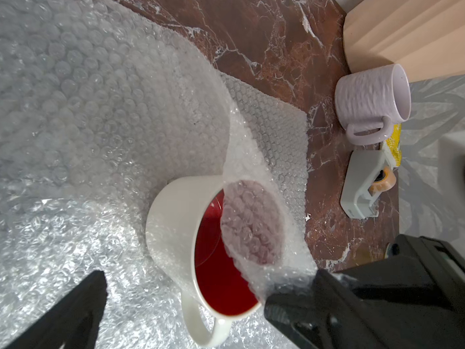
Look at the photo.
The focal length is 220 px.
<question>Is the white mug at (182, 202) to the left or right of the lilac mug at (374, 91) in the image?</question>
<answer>left</answer>
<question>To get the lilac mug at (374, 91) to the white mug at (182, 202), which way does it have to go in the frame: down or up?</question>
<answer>down</answer>
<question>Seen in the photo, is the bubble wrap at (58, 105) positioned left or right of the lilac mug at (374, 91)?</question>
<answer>left</answer>
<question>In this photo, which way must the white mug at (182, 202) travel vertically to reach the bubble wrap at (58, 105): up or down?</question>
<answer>up</answer>
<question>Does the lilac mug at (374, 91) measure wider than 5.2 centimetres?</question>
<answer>Yes</answer>
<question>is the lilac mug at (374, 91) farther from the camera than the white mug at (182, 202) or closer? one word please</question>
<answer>farther</answer>
